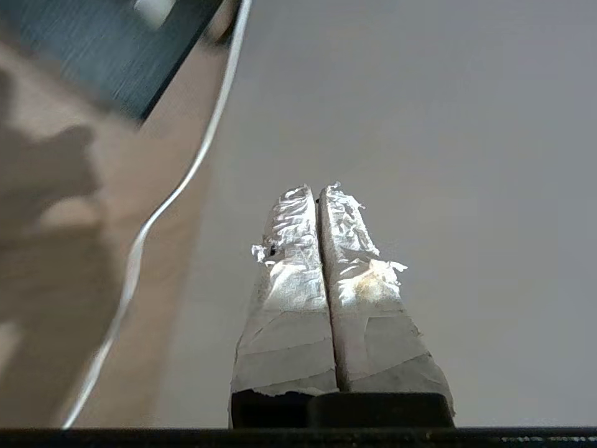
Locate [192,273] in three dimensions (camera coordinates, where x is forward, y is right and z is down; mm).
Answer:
(614, -165, 77)

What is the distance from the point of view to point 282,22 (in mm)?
555

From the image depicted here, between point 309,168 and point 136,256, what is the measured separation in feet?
0.864

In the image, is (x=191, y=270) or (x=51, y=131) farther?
(x=191, y=270)

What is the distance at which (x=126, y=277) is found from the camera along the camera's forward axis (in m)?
0.526

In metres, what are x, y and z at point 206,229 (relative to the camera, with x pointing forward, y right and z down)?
(0.603, -0.140, 0.008)

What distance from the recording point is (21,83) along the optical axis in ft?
1.201

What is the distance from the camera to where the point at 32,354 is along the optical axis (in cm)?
46.6

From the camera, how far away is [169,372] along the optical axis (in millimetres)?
656

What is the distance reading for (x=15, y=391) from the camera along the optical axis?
1.528 feet

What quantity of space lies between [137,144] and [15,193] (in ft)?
0.463

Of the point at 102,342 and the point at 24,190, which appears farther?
the point at 102,342

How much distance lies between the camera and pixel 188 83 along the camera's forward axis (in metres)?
0.501

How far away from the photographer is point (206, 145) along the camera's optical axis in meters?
0.553

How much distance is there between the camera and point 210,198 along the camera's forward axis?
0.588m

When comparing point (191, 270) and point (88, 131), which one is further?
point (191, 270)

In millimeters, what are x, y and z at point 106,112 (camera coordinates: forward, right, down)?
(434, -215, -125)

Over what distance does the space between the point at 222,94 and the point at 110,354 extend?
1.304ft

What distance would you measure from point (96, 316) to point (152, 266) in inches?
3.77

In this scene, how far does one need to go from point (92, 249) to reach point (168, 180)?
0.129m

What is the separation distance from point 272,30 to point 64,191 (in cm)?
34.9
